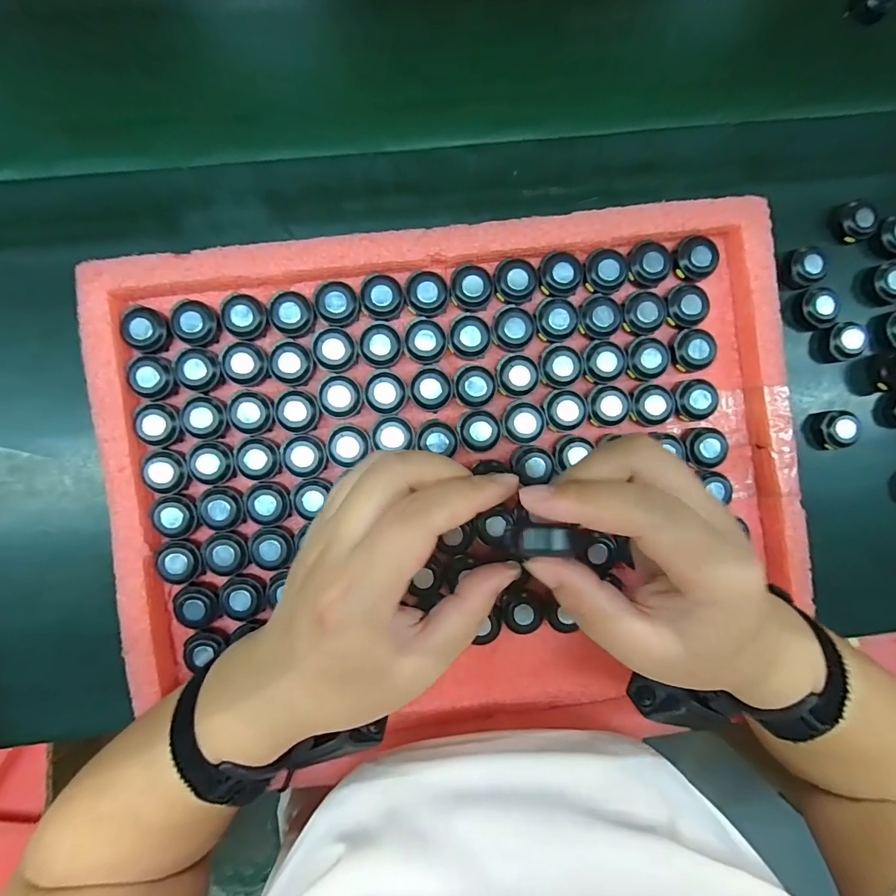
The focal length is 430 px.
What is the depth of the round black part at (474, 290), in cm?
29.5
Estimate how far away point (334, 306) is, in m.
0.285
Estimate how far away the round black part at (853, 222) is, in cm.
32.5
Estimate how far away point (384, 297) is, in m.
0.288
